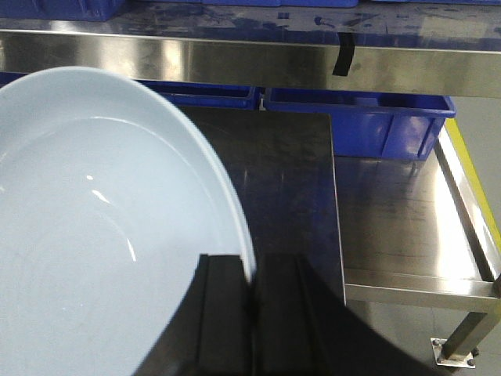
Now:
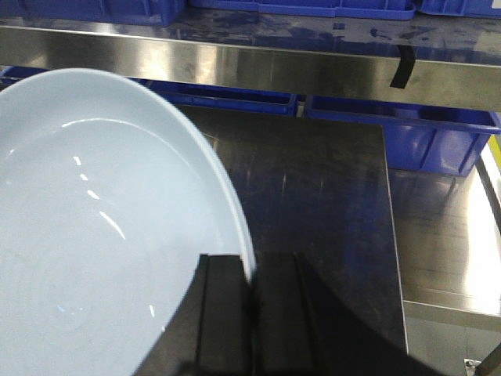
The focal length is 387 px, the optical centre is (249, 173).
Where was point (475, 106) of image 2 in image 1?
[417, 91]
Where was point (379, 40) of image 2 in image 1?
[322, 28]
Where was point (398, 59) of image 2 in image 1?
[338, 47]
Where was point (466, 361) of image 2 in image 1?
[432, 340]
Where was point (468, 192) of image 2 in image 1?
[427, 175]
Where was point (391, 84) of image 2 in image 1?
[334, 72]
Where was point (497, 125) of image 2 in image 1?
[451, 109]
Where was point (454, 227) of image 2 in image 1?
[415, 211]
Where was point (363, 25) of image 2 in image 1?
[308, 14]
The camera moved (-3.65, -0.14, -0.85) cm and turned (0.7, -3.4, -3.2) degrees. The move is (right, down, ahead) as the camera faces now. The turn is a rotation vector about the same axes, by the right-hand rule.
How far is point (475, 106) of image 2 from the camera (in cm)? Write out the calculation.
Same point in image 1: (417, 91)
Lens distortion: small
Corrected for the turn = (417, 91) rotated by (-0.7, 3.4, 3.2) degrees = (449, 104)
Disparity in x = 449 - 475 = -26 px
Pixels from centre = 449 - 249 = 200 px
Depth = (focal length × move right - pixels from centre × move ahead) / disparity = (387 × (-3.65) - 200 × (-0.85)) / (-26) = (-1412.55 - (-170)) / (-26) = -1242.55 / (-26) = 47.8 cm
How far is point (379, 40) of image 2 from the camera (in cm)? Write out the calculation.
Same point in image 1: (322, 28)
Lens distortion: small
Corrected for the turn = (322, 28) rotated by (-0.7, 3.4, 3.2) degrees = (354, 36)
Disparity in x = 354 - 379 = -25 px
Pixels from centre = 354 - 249 = 105 px
Depth = (focal length × move right - pixels from centre × move ahead) / disparity = (387 × (-3.65) - 105 × (-0.85)) / (-25) = (-1412.55 - (-89.25)) / (-25) = -1323.3 / (-25) = 52.9 cm
